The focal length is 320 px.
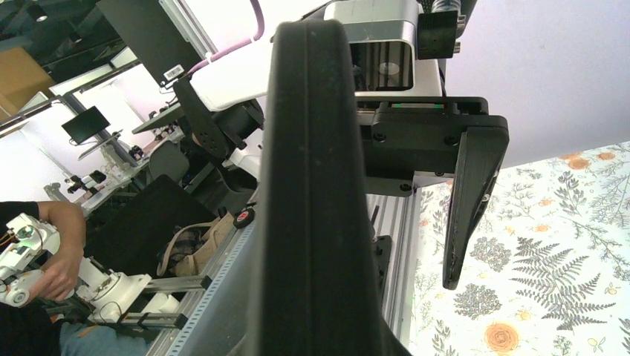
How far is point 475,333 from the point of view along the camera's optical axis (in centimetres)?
42.4

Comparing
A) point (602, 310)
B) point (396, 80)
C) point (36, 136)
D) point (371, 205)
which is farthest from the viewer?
point (36, 136)

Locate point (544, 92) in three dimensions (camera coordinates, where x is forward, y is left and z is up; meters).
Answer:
(0.585, -0.422, 0.164)

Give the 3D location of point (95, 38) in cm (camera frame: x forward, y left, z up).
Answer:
(449.4, 314.6, 202.4)

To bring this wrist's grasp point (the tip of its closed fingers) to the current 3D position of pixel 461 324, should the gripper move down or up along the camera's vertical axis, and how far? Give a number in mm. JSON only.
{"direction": "down", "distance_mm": 167}

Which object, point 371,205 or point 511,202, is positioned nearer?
point 511,202

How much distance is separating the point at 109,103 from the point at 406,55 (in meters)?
4.361

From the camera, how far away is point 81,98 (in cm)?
344.9

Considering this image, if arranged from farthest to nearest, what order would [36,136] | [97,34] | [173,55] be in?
[97,34] > [36,136] > [173,55]

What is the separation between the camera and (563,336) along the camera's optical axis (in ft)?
1.222

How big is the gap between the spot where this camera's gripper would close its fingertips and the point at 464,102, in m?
0.142

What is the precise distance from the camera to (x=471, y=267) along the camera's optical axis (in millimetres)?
505

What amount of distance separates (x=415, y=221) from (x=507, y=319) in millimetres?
257

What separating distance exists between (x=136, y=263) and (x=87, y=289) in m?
0.379

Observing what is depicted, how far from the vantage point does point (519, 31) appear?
54.0cm

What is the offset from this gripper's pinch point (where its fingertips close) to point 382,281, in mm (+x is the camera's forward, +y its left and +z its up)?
(471, -117, -145)

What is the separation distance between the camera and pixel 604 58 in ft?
1.731

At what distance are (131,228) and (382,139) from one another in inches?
54.32

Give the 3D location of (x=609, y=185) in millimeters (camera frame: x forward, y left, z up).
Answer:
(494, -459, -6)

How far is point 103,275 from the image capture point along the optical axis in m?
0.915

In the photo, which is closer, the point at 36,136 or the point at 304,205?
the point at 304,205

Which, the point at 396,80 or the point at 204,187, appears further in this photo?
the point at 204,187

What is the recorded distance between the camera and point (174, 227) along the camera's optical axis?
142.1cm

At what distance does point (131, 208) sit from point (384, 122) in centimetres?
140.5

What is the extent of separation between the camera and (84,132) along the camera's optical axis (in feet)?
10.189

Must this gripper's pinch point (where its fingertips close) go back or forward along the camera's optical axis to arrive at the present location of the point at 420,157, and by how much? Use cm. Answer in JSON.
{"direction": "forward", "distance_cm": 10.8}

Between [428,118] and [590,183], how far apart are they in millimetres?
508
